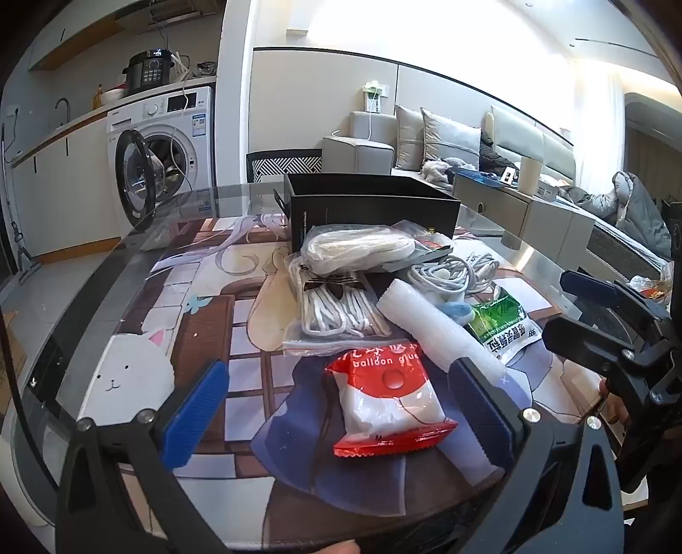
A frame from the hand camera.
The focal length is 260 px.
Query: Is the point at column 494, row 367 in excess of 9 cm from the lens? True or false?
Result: true
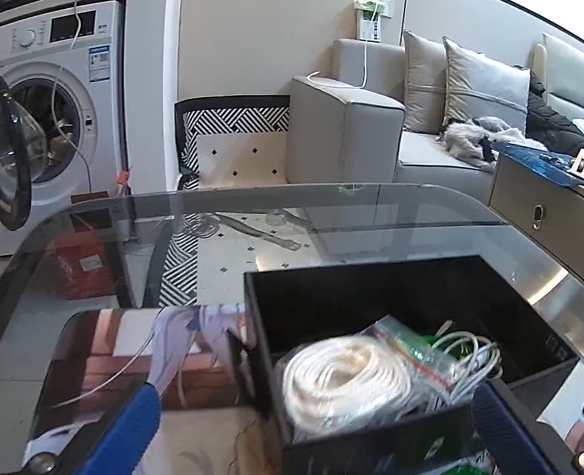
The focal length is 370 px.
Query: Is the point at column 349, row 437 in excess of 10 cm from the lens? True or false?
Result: true
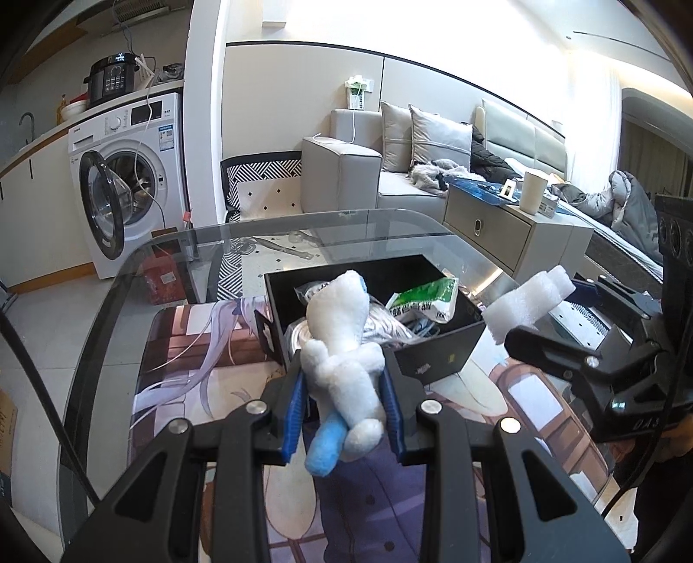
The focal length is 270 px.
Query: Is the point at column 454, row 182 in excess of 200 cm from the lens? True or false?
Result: false
